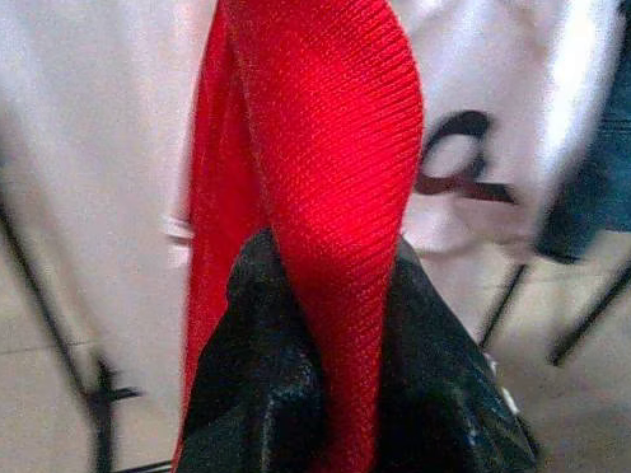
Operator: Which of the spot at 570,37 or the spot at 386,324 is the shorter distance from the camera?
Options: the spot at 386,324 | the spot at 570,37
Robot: the spot at 386,324
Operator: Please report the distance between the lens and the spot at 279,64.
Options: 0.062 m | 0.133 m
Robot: 0.062 m
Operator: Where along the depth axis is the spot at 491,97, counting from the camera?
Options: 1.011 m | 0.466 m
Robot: 0.466 m
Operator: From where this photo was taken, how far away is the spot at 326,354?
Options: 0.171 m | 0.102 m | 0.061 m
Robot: 0.061 m
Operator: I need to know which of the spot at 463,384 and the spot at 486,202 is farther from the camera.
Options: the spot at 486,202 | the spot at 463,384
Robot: the spot at 486,202
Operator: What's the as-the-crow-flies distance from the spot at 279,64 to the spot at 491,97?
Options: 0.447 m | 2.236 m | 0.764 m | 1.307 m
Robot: 0.447 m
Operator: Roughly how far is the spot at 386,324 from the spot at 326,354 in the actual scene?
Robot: 0.008 m
